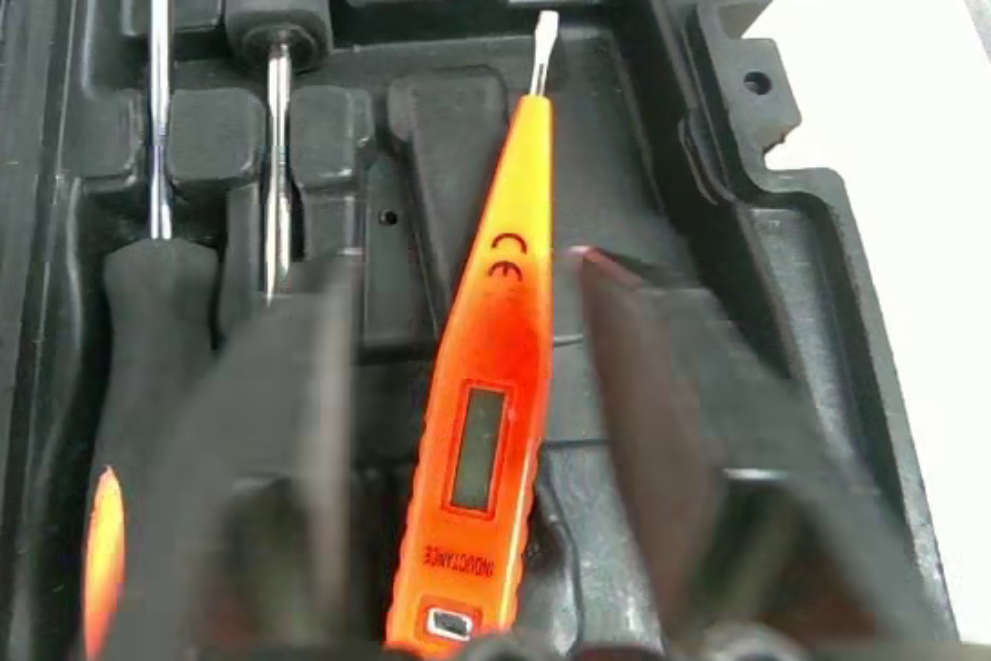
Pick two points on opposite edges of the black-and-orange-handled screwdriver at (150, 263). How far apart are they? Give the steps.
Real span ≈ 1.9 cm
Edge pixels: (106, 260), (217, 268)
Span in the image = √((217 − 106)² + (268 − 260)²) = 111 px
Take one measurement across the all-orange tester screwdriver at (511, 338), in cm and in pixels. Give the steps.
Real span ≈ 1.6 cm
Edge pixels: (447, 326), (551, 346)
Span in the image = √((551 − 447)² + (346 − 326)²) = 106 px
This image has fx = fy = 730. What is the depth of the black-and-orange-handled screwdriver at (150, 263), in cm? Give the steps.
Distance from the camera = focal length × real span / span in the image = 730 × 1.9 / 111 = 12.5 cm
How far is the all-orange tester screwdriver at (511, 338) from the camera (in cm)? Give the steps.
Distance from the camera = focal length × real span / span in the image = 730 × 1.6 / 106 = 11.0 cm
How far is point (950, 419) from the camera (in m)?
0.135
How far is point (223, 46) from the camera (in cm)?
15.1
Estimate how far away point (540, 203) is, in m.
0.119
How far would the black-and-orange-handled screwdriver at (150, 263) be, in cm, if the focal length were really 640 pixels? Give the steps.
Distance from the camera = focal length × real span / span in the image = 640 × 1.9 / 111 = 11.0 cm
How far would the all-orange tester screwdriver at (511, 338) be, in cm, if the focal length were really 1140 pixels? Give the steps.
Distance from the camera = focal length × real span / span in the image = 1140 × 1.6 / 106 = 17.2 cm
